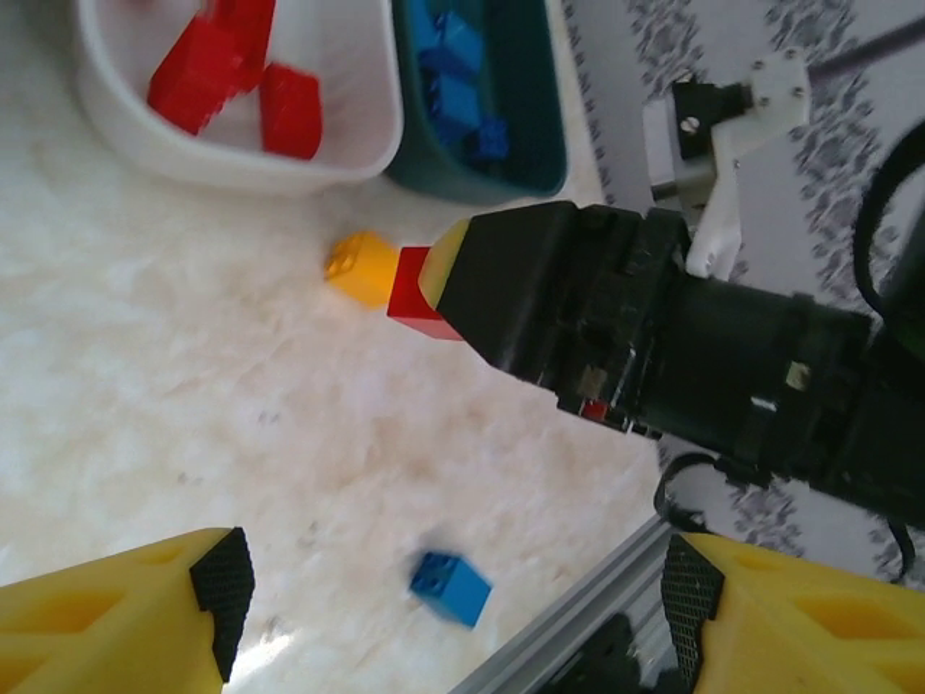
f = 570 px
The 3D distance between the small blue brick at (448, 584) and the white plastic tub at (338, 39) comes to 35.4 cm.
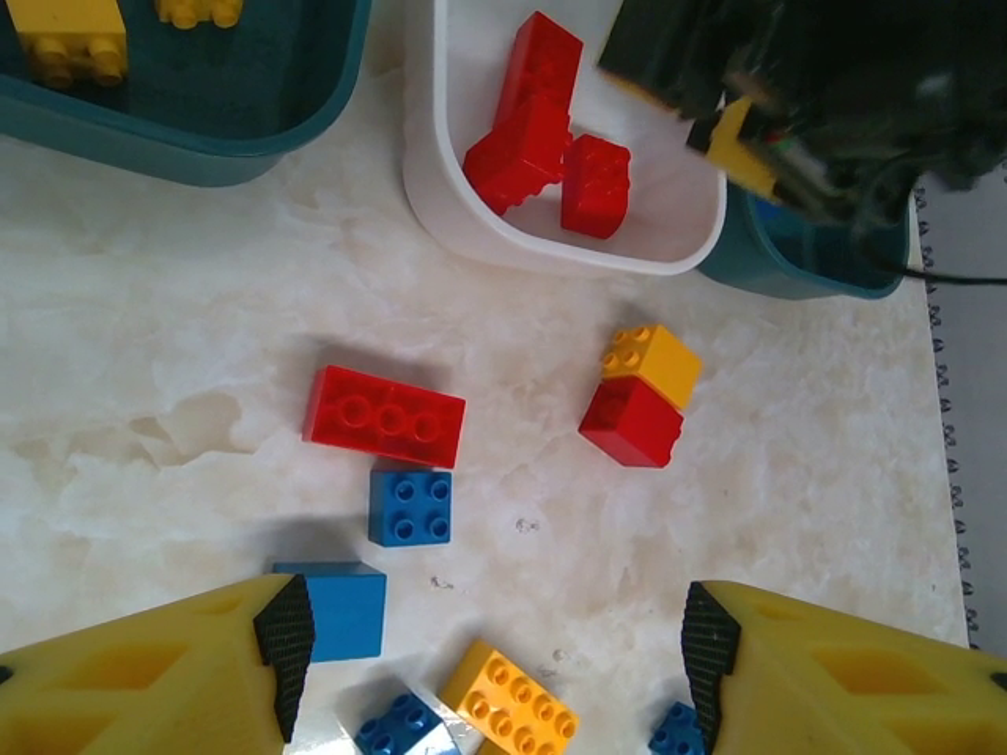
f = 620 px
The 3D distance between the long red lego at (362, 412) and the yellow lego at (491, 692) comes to 14.0 cm.
